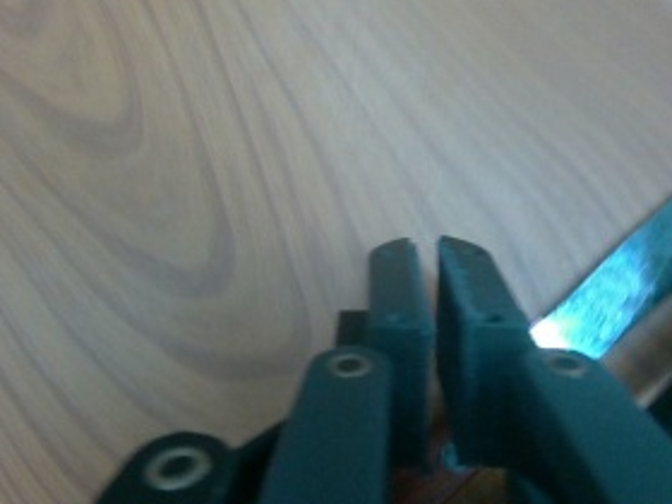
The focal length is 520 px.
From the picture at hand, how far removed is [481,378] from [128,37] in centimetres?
13.3

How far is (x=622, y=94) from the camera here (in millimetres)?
124

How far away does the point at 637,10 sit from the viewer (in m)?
0.128

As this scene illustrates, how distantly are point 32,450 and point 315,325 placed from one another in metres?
0.074

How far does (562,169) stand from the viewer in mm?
123

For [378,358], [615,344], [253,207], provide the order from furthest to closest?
[253,207] > [615,344] > [378,358]

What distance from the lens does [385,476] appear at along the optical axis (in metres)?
0.054

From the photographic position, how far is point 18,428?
0.131 meters

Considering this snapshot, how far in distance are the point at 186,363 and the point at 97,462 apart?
0.100ft

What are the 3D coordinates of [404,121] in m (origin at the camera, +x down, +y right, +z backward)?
(-0.033, 0.018, -0.132)

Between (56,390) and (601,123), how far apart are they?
14.9 centimetres

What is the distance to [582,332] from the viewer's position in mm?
112

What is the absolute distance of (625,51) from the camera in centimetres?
12.6

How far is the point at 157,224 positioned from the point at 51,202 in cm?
3.0

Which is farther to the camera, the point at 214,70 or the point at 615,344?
the point at 214,70

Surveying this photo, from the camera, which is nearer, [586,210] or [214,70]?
[586,210]

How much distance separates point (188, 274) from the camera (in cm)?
13.2

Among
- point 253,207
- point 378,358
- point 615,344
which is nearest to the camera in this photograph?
point 378,358

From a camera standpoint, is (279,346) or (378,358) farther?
(279,346)

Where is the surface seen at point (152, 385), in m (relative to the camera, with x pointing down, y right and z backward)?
(0.032, -0.044, -0.128)

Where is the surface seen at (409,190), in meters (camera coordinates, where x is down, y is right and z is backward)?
(-0.015, 0.018, -0.128)

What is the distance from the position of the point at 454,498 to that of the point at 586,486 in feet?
0.145

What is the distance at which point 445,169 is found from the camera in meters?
0.128
